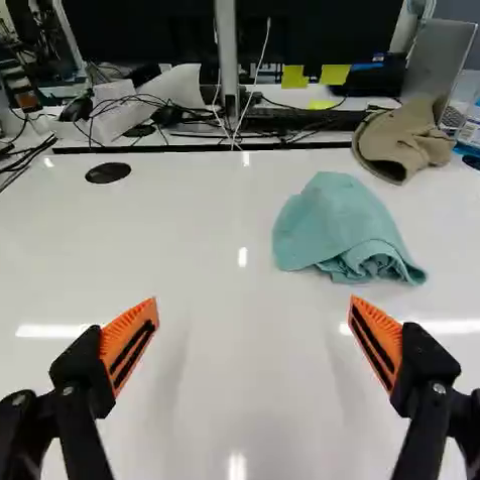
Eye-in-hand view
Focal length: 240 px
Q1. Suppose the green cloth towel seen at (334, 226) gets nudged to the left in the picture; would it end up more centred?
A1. yes

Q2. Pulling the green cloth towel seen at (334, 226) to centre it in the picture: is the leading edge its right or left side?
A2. left

